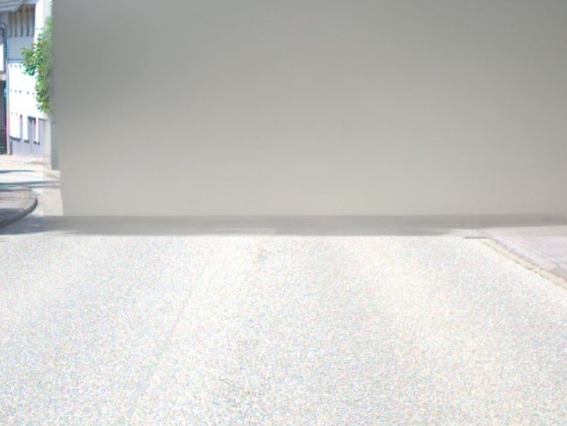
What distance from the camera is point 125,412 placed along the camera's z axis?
14500 millimetres

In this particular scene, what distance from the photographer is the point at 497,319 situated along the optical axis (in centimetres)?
2102

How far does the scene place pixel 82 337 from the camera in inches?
770

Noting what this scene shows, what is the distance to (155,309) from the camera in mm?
22324

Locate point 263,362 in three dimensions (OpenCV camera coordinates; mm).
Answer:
(-135, 961, 17321)

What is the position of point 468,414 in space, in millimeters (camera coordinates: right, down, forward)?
(990, 1072, 14409)

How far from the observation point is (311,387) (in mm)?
15770

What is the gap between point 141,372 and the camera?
16.7 meters

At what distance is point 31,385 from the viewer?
16282mm

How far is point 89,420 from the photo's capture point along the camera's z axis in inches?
556

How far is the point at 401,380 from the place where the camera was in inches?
643

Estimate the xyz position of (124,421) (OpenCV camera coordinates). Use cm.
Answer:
(-84, 109, 1408)
